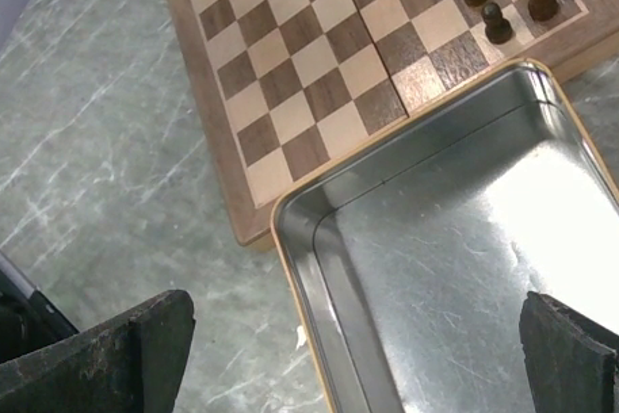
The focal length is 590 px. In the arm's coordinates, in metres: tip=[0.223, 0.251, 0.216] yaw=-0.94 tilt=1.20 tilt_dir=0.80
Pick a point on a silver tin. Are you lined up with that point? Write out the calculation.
Silver tin: pixel (497, 248)
Spot straight below the gripper: (517, 362)
Gap right in the picture ~ -0.007 m
Gap up in the picture ~ 0.066 m
Picture right, in the arm's axes = (cos(yaw), sin(yaw)) = (cos(-0.94), sin(-0.94)) = (0.590, -0.808)
Picture up, in the arm's axes = (-sin(yaw), cos(yaw)) = (0.808, 0.590)
Move = gap right * picture right + gap up * picture up = -0.007 * (0.590, -0.808) + 0.066 * (0.808, 0.590) = (0.049, 0.045) m
New position = tip + move = (0.223, 0.251) + (0.049, 0.045) = (0.272, 0.296) m
Length of the move = sqrt(0.049**2 + 0.045**2) = 0.067 m
Lined up (within 0.02 m)? 0.067 >= 0.02, so no
